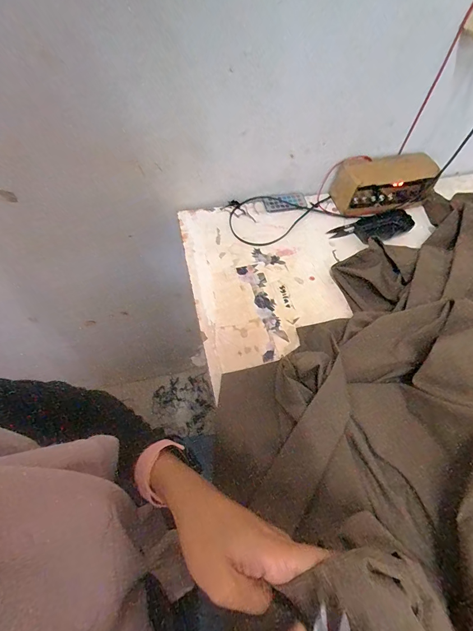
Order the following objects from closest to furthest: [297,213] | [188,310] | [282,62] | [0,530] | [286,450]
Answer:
[0,530]
[286,450]
[282,62]
[297,213]
[188,310]

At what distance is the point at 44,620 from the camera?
17.5 centimetres

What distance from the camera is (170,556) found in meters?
0.39

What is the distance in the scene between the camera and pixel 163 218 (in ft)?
2.16

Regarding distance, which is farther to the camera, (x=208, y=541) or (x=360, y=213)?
(x=360, y=213)

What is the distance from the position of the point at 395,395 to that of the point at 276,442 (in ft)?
0.52

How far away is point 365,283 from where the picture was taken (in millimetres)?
508

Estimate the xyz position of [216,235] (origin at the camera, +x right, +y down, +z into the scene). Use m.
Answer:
(-0.038, -0.148, 0.594)

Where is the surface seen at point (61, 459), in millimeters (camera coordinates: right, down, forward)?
(-121, 100, 223)

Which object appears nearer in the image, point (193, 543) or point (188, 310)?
point (193, 543)

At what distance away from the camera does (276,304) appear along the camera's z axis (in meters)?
0.53

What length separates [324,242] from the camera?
594 millimetres

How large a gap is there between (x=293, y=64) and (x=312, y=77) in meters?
0.03

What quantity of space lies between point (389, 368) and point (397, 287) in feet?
0.49

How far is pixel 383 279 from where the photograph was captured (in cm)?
50.6

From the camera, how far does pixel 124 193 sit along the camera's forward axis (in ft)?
1.95

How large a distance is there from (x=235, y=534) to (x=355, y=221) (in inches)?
22.24

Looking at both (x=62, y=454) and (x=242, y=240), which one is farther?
(x=242, y=240)

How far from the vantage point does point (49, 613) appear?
0.585 ft

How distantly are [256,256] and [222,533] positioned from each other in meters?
0.43

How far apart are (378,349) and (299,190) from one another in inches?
14.68

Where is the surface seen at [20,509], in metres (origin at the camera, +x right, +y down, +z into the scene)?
(-0.123, 0.111, 0.184)

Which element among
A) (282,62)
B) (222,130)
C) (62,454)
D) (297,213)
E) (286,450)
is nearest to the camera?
(62,454)
